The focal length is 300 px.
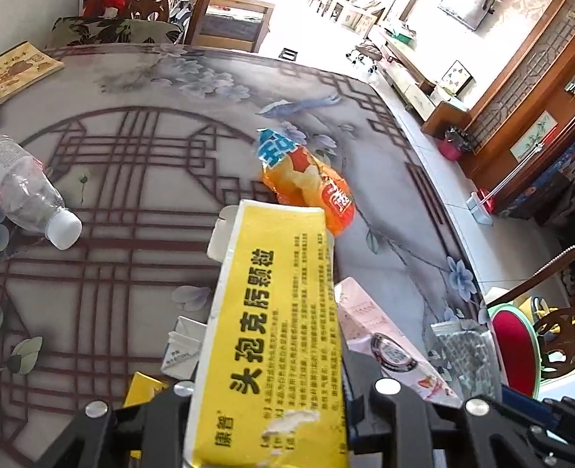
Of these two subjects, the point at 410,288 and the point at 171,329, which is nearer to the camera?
the point at 171,329

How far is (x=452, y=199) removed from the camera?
6.431 ft

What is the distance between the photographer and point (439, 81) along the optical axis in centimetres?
244.9

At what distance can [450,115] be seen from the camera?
2265mm

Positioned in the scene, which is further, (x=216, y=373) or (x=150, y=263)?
(x=150, y=263)

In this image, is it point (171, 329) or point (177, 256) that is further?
point (177, 256)

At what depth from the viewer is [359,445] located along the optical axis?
62 millimetres

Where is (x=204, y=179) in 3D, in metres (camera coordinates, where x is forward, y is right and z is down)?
(0.311, -0.088, -0.058)

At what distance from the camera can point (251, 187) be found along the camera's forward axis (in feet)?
1.066

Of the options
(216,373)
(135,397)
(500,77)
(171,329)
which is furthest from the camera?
(500,77)

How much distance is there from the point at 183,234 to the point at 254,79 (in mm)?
334

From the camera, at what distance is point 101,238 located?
0.775 feet

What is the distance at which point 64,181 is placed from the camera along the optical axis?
252 mm

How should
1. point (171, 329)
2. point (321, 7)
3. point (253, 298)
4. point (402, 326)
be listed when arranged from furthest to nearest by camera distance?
point (321, 7) → point (402, 326) → point (171, 329) → point (253, 298)

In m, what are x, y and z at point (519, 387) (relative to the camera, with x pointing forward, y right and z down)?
(0.467, 0.527, 0.334)

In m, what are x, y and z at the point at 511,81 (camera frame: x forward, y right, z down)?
(1.747, 1.823, -1.298)

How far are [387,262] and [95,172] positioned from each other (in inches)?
13.24

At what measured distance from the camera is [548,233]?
8.368ft

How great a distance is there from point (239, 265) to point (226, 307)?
18 millimetres

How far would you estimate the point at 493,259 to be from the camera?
1.771 m

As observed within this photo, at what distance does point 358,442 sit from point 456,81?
322.9cm

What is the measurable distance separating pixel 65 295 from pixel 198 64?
1.405 feet

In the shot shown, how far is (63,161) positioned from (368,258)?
14.19 inches
